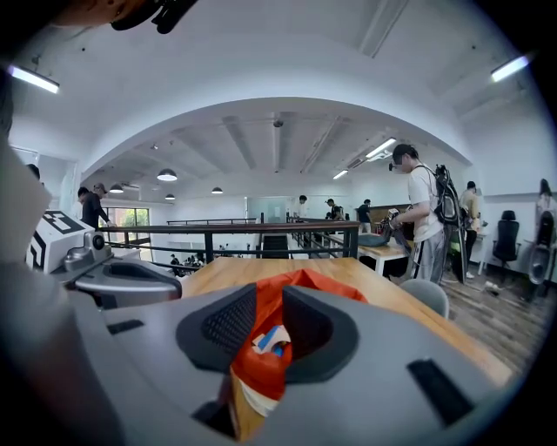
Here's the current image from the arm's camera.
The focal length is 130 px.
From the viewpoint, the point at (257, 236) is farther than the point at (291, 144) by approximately 113 centimetres.
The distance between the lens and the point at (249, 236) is 600 centimetres.
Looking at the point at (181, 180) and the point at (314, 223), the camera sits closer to the point at (314, 223).
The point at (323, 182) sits 607 centimetres from the camera.
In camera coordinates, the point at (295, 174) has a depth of 612 centimetres.
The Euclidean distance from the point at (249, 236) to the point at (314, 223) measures 519 centimetres.
